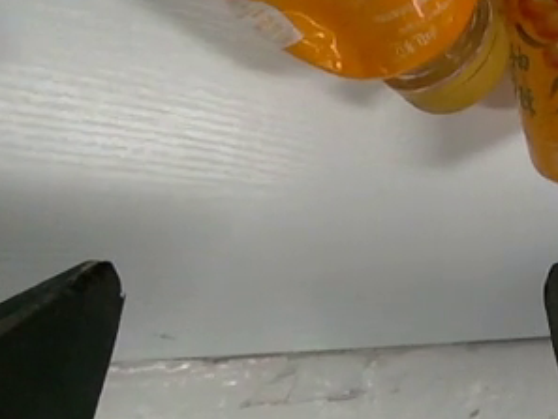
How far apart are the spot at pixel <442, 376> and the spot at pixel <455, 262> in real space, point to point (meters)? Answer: About 0.066 meters, straight-line.
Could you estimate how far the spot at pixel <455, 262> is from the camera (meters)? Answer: Its depth is about 0.308 meters.
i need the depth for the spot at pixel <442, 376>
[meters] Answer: About 0.341 meters from the camera.
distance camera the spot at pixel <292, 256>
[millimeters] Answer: Looks like 266 millimeters.
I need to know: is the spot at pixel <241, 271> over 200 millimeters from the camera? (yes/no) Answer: Yes.
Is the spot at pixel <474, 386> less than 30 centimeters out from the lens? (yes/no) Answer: No.
